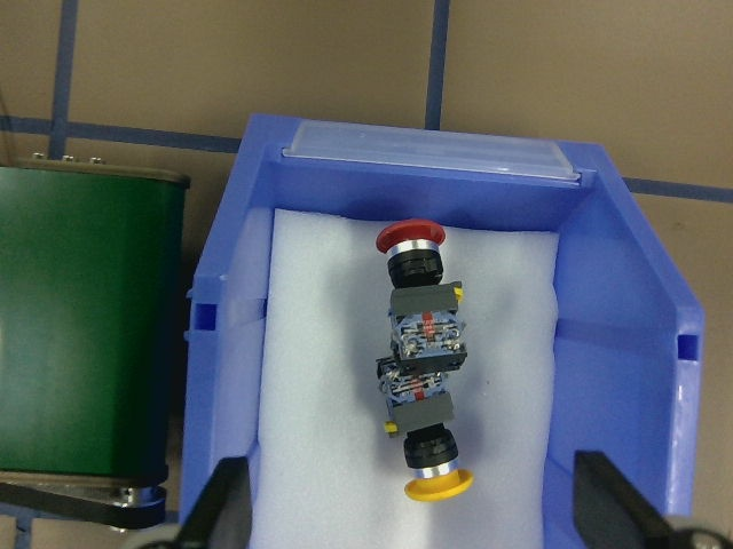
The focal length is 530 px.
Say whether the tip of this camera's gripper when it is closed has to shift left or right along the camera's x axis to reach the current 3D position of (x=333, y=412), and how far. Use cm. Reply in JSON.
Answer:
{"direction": "left", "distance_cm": 3.2}

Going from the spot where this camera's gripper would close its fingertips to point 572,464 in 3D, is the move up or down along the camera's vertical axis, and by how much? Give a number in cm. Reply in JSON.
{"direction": "down", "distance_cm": 4.6}

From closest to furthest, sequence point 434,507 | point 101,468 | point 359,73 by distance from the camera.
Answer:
point 101,468 → point 434,507 → point 359,73

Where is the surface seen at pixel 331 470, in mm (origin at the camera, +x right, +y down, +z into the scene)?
(-21, 112, 305)

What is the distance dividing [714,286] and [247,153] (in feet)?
1.023

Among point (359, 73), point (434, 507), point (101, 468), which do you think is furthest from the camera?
point (359, 73)

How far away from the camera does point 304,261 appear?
30.8 centimetres

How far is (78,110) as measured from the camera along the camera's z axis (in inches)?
13.23

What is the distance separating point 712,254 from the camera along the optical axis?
1.166ft

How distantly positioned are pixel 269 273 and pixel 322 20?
17.2 centimetres

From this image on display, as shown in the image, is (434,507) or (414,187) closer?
(414,187)

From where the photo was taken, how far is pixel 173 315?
27.5cm

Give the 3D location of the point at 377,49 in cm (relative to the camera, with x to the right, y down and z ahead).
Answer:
(0.6, -14.7, 34.7)

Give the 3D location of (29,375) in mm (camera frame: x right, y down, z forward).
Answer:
(-167, 50, 261)

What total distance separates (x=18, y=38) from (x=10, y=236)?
15.6 cm

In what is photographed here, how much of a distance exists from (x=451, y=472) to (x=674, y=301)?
14.1 cm

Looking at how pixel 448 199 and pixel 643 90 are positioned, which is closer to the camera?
pixel 448 199

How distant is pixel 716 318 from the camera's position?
1.161 ft

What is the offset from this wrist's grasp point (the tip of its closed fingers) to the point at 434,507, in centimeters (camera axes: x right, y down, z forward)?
(2.6, 7.8, 14.9)

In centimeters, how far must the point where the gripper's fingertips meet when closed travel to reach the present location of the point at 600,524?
5.5

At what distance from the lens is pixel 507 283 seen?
1.039 ft

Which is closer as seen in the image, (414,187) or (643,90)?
(414,187)

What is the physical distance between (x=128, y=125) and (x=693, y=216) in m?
0.374

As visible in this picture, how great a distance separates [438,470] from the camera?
28.1 centimetres

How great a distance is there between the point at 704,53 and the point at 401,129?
232 millimetres

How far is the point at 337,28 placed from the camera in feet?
1.136

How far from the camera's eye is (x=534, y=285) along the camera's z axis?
0.317 m
